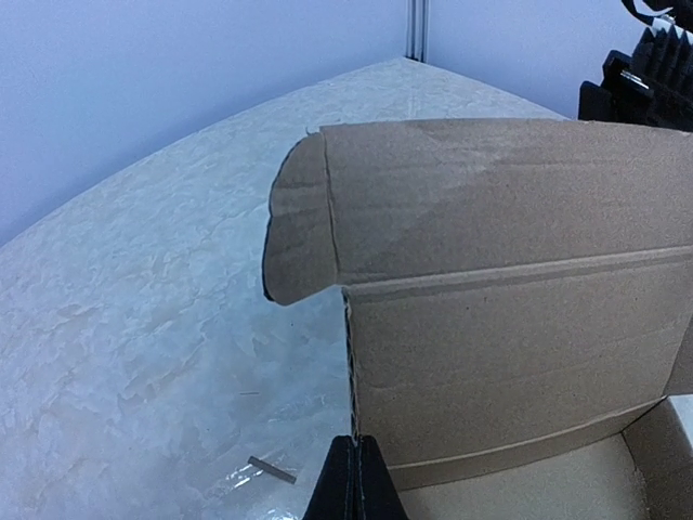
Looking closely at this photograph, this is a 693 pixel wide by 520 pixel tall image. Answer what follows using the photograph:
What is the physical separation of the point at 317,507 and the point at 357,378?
0.070m

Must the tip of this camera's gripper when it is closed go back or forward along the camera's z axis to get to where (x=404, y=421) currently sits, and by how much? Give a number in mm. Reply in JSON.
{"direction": "forward", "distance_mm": 47}

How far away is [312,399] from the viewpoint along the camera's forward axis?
22.8 centimetres

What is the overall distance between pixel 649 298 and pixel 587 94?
0.123 metres

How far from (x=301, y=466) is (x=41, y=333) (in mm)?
262

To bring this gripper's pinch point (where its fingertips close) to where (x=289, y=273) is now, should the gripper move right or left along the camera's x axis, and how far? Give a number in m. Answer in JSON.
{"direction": "left", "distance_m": 0.018}

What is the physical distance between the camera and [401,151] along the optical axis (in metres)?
0.102

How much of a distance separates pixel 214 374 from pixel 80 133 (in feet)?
1.207

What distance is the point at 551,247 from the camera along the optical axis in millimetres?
110

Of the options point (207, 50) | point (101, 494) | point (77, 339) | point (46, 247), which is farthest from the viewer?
point (207, 50)

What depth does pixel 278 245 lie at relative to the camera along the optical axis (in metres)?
0.105

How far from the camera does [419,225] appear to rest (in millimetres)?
109

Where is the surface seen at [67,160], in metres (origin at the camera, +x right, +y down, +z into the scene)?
(-0.357, -0.127, 0.385)

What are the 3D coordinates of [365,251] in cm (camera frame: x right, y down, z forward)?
(0.5, -0.3, 11.1)

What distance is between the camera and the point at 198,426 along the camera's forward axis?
21.5 cm

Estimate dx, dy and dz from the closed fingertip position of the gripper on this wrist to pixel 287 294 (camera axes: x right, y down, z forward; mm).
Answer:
(-19, -41, 15)

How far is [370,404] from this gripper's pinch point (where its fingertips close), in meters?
0.044

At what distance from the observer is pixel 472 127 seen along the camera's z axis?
0.327ft

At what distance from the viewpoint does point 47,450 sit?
192 millimetres

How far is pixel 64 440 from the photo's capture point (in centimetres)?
19.9

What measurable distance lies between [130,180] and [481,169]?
0.443 meters

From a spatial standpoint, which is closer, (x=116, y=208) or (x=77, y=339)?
(x=77, y=339)

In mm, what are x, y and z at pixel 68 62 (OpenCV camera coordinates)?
(-325, -232, 320)

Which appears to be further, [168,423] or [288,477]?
[168,423]

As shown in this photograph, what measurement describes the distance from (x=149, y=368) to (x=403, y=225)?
0.737 feet

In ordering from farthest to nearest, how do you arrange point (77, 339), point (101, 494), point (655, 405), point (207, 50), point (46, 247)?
1. point (207, 50)
2. point (46, 247)
3. point (77, 339)
4. point (101, 494)
5. point (655, 405)
